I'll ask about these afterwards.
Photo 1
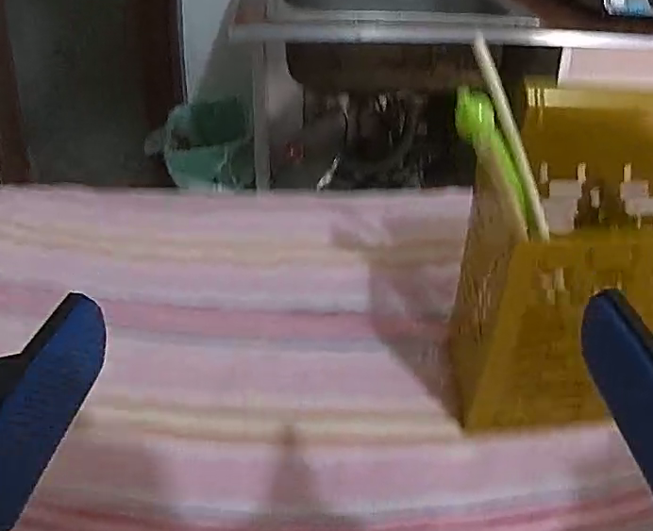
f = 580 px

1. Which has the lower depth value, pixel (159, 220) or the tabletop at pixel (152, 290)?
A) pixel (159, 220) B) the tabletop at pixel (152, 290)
B
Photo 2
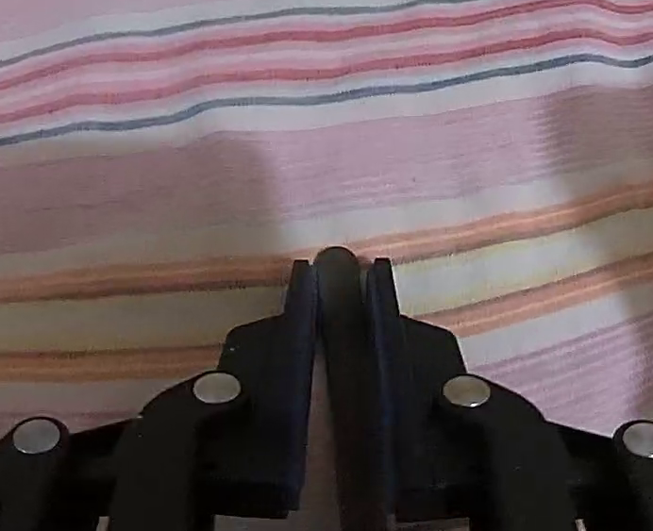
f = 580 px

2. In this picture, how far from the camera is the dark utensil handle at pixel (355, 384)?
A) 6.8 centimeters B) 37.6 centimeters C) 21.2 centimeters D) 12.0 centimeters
D
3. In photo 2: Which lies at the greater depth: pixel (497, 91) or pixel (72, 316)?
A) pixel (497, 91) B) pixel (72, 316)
A
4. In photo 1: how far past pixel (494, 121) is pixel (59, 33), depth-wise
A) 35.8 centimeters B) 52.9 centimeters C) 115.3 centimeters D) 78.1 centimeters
C
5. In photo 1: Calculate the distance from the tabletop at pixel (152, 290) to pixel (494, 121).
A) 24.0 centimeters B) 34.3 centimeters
A
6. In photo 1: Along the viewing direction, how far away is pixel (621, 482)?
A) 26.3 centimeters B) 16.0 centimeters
A
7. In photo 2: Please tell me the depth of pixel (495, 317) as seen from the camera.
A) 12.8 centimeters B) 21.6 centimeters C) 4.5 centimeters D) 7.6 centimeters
A
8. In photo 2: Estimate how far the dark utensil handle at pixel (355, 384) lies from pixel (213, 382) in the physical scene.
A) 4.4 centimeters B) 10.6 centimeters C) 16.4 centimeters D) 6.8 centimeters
A
